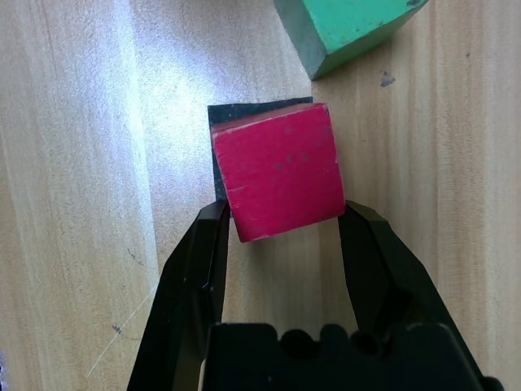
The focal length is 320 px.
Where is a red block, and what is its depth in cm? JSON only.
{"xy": [278, 160], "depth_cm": 11.1}
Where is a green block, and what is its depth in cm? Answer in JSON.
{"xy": [330, 32], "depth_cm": 10.9}
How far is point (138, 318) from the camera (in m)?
0.166
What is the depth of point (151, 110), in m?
0.152
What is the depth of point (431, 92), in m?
0.148
